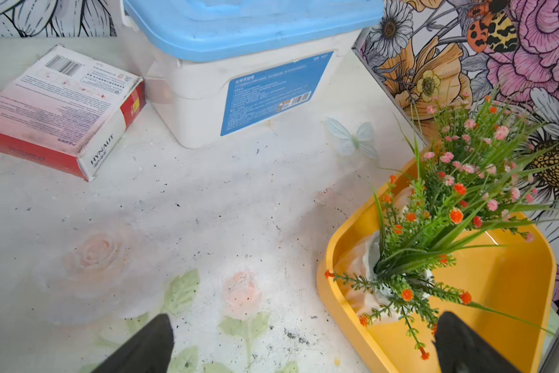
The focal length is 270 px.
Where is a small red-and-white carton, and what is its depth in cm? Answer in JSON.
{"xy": [59, 116], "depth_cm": 28.7}
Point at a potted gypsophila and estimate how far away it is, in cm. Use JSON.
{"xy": [463, 198], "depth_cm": 25.8}
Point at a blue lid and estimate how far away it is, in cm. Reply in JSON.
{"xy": [248, 0], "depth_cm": 27.3}
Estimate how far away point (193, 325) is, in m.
0.271
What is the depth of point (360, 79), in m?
0.610
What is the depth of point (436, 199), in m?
0.264
